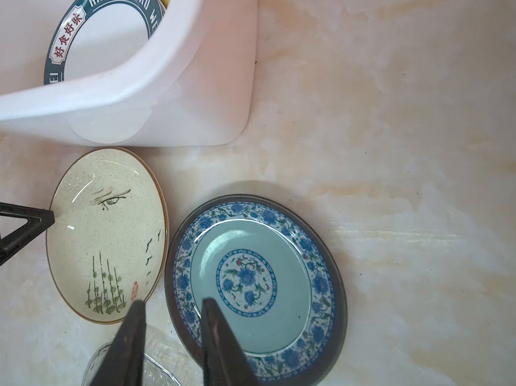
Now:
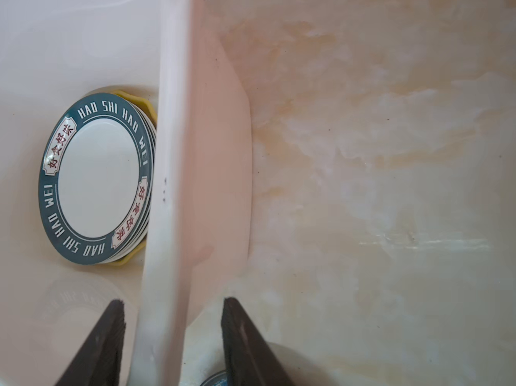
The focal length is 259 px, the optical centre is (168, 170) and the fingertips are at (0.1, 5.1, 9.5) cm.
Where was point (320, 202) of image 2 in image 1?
[323, 55]
